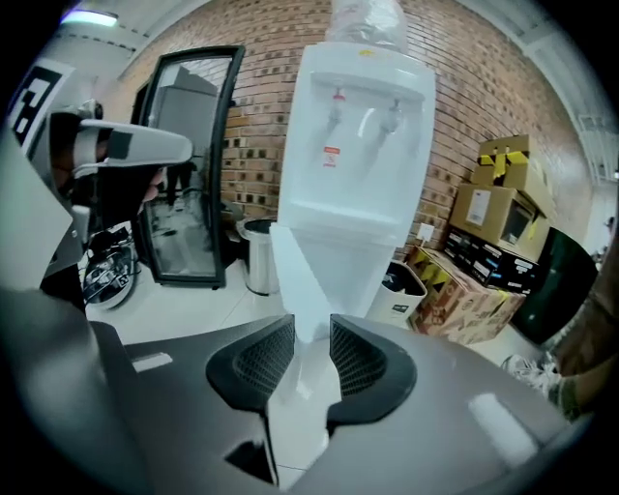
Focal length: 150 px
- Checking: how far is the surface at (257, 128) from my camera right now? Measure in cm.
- Approximately 60.1 cm
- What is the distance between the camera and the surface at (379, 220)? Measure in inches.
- Approximately 11.5 in
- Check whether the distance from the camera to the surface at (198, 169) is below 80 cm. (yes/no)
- Yes
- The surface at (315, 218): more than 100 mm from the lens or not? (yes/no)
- Yes
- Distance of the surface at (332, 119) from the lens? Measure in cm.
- Approximately 25.1 cm
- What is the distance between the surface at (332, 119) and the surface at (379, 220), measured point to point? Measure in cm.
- Approximately 24.1 cm
